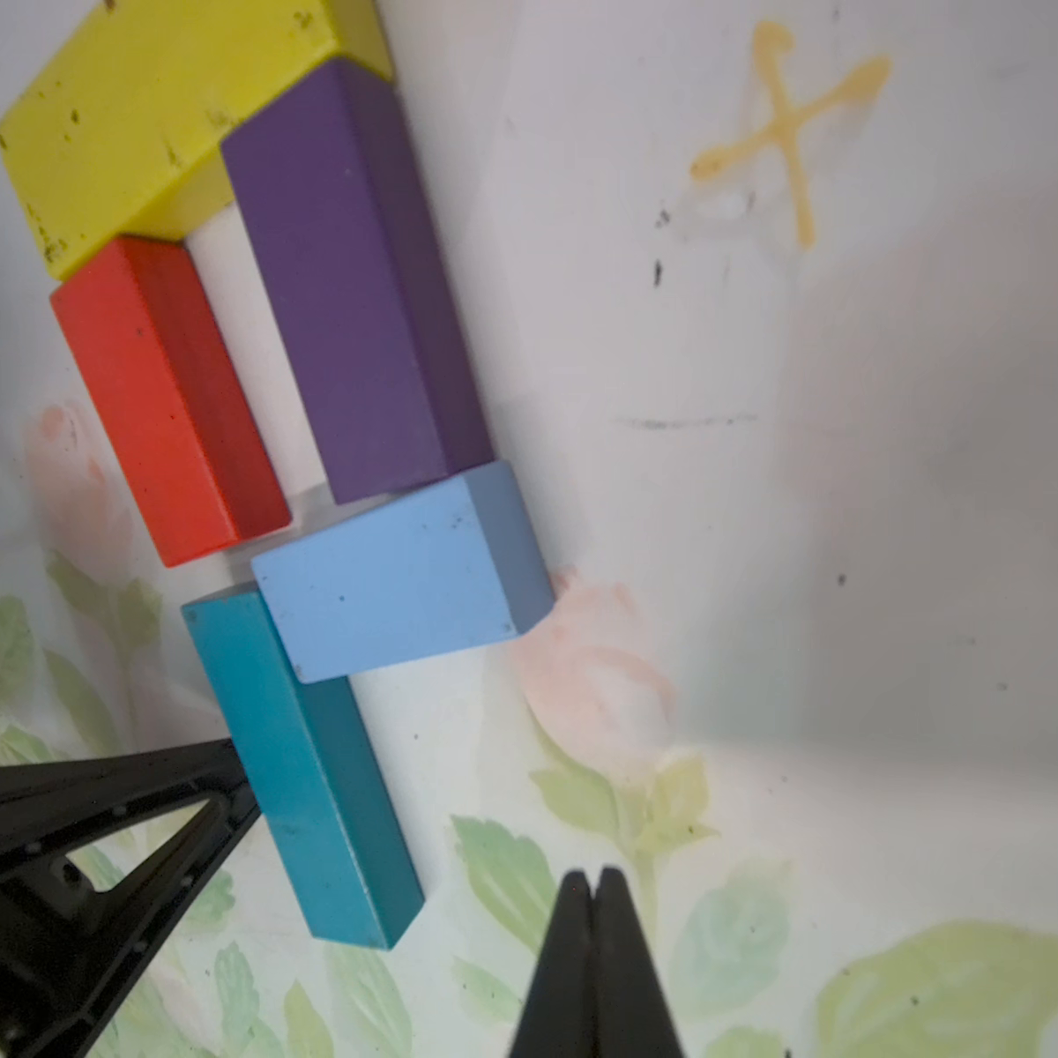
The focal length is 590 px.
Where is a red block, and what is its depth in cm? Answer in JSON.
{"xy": [132, 310], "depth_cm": 12.0}
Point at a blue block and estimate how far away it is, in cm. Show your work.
Location: (297, 729)
Opposite edges: (240, 586), (385, 949)
Apparent size = sqrt((385 - 240)^2 + (949 - 586)^2) = 391 px
Physical size: about 8.9 cm
Distance = focal length * physical size / apparent size = 590 * 8.9 / 391 = 13.4 cm
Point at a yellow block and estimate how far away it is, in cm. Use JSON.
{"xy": [161, 71], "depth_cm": 10.1}
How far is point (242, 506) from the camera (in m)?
0.13
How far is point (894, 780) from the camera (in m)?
0.10
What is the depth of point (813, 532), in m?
0.09
